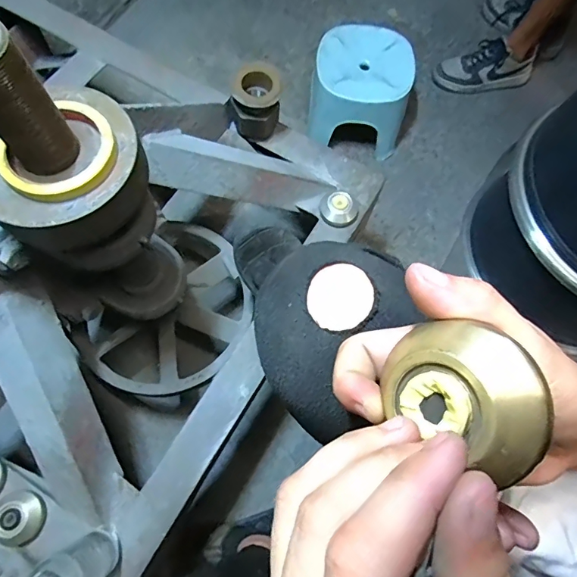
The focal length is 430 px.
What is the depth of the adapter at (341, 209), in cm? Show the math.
Endpoints: (319, 208), (358, 208)
True span ≈ 6.3 cm
Span in the image = 358 - 319 = 39 px
Distance from the camera = focal length · true span / span in the image = 430 · 6.3 / 39 = 69.5 cm
